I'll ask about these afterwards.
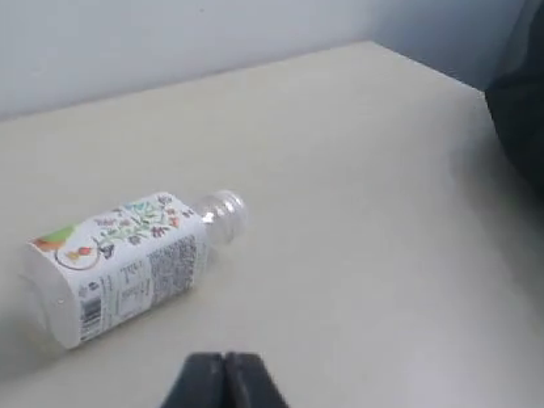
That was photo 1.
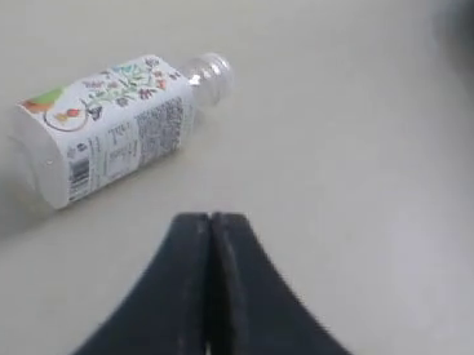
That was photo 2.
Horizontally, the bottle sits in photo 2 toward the left.
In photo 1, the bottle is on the left.
